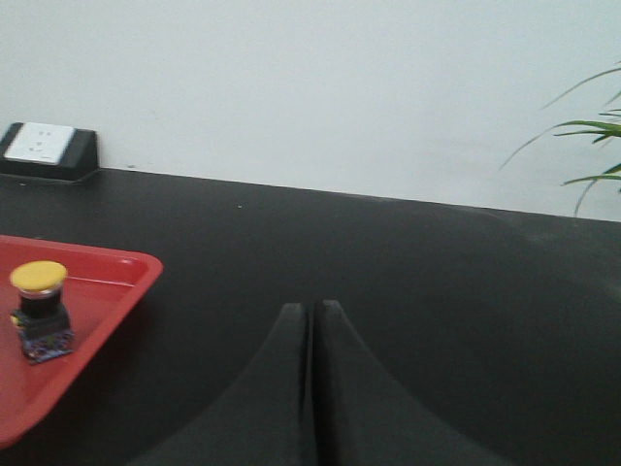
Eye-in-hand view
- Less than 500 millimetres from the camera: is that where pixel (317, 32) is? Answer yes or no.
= no
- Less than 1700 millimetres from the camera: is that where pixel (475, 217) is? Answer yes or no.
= yes
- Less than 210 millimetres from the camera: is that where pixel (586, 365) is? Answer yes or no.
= no
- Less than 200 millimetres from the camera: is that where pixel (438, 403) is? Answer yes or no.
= no
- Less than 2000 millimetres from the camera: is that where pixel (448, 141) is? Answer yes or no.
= yes
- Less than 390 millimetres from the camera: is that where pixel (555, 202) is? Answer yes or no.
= no
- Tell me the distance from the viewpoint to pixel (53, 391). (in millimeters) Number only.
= 328
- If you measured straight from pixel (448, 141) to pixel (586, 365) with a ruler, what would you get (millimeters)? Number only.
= 485
